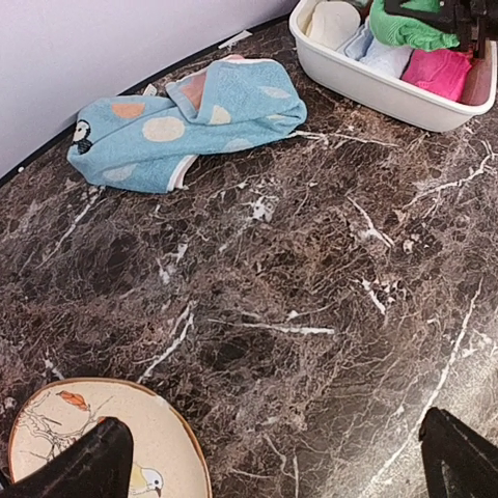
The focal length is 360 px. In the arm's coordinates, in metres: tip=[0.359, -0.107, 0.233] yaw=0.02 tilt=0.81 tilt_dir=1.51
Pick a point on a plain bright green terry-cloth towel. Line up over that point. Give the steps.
Plain bright green terry-cloth towel: pixel (392, 30)
Spot straight below the gripper: (257, 406)
Gap right in the image: about 0.130 m
Gap up in the image: about 0.328 m
Image right, in the arm's axes = (cos(yaw), sin(yaw)) = (cos(0.02), sin(0.02)) = (1.000, 0.020)
Image up, in the arm's axes = (-sin(yaw), cos(yaw)) = (-0.020, 1.000)
Move = gap right * image right + gap up * image up = 0.130 * (1.000, 0.020) + 0.328 * (-0.020, 1.000) = (0.123, 0.331) m
New position = tip + move = (0.359, -0.107) + (0.123, 0.331) = (0.482, 0.224) m
Length of the move = sqrt(0.123^2 + 0.331^2) = 0.353 m
Lined up to begin with (within 0.02 m)? 0.353 >= 0.02, so no
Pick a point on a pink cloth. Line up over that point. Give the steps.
Pink cloth: pixel (438, 72)
Spot straight below the gripper: (257, 406)
Gap right in the image: about 0.220 m
Gap up in the image: about 0.359 m
Image right, in the arm's axes = (cos(yaw), sin(yaw)) = (cos(0.02), sin(0.02)) = (1.000, 0.020)
Image up, in the arm's axes = (-sin(yaw), cos(yaw)) = (-0.020, 1.000)
Move = gap right * image right + gap up * image up = 0.220 * (1.000, 0.020) + 0.359 * (-0.020, 1.000) = (0.213, 0.363) m
New position = tip + move = (0.359, -0.107) + (0.213, 0.363) = (0.572, 0.256) m
Length of the move = sqrt(0.213^2 + 0.363^2) = 0.421 m
Lined up to begin with (within 0.02 m)? 0.421 >= 0.02, so no
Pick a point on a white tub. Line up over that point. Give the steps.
White tub: pixel (394, 98)
Spot straight below the gripper: (257, 406)
Gap right in the image: about 0.156 m
Gap up in the image: about 0.318 m
Image right, in the arm's axes = (cos(yaw), sin(yaw)) = (cos(0.02), sin(0.02)) = (1.000, 0.020)
Image up, in the arm's axes = (-sin(yaw), cos(yaw)) = (-0.020, 1.000)
Move = gap right * image right + gap up * image up = 0.156 * (1.000, 0.020) + 0.318 * (-0.020, 1.000) = (0.150, 0.321) m
New position = tip + move = (0.359, -0.107) + (0.150, 0.321) = (0.509, 0.214) m
Length of the move = sqrt(0.150^2 + 0.321^2) = 0.354 m
Lined up to begin with (within 0.02 m)? 0.354 >= 0.02, so no
